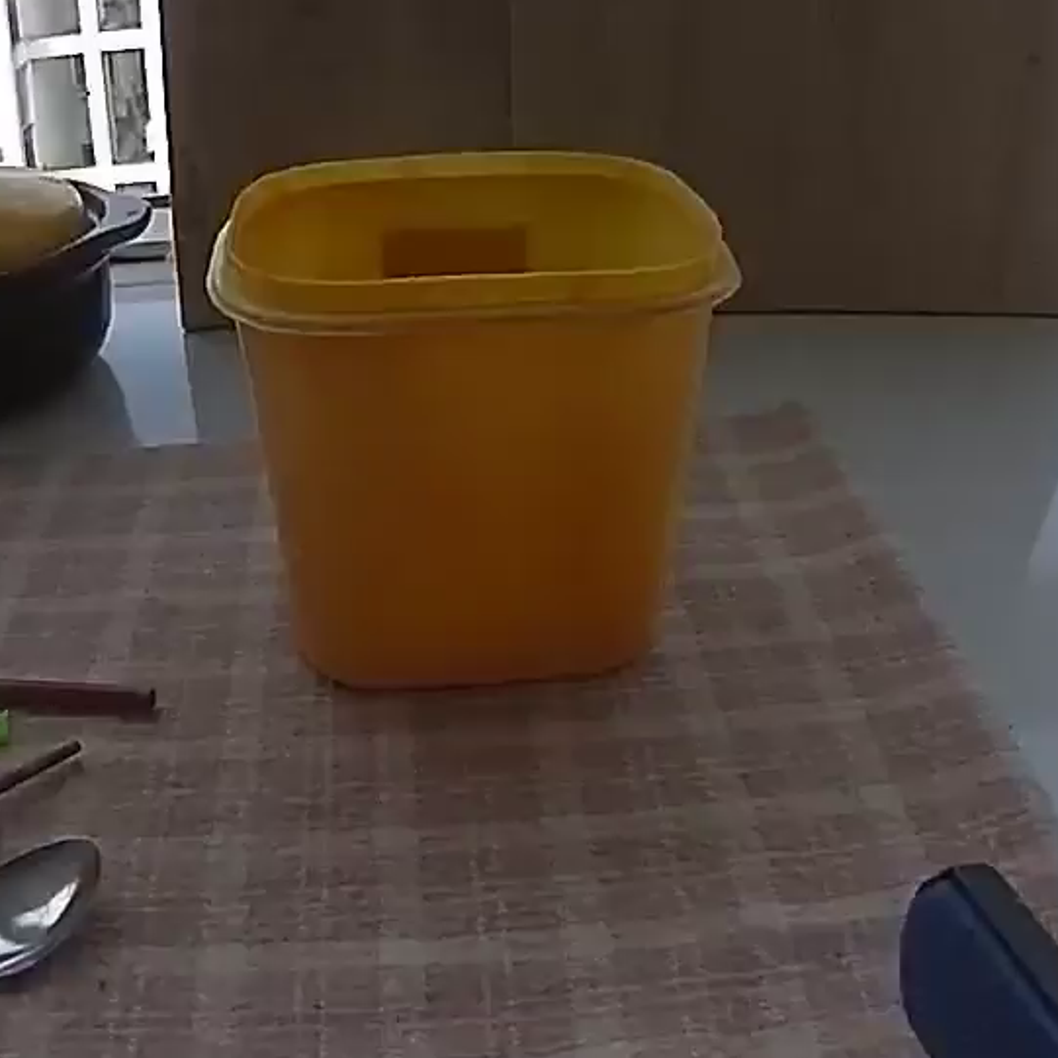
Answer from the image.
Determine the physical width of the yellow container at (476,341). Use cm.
Approximately 12.3 centimeters
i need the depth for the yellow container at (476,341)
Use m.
Approximately 0.304 meters
